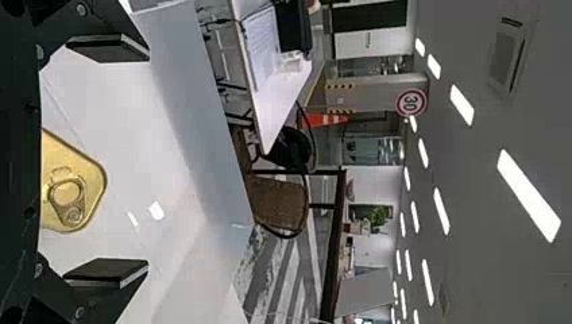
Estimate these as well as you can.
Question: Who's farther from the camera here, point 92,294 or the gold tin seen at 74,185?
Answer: My answer is the gold tin seen at 74,185.

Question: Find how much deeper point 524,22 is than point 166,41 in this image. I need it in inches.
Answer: Approximately 105 in.

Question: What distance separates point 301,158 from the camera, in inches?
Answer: It's about 67 in away.

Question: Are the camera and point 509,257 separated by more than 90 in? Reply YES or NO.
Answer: YES

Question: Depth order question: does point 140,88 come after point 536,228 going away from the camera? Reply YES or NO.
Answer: NO

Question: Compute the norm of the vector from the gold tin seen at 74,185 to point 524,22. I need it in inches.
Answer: Estimated: 163 in.

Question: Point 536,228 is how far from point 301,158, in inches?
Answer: I'd say 103 in.

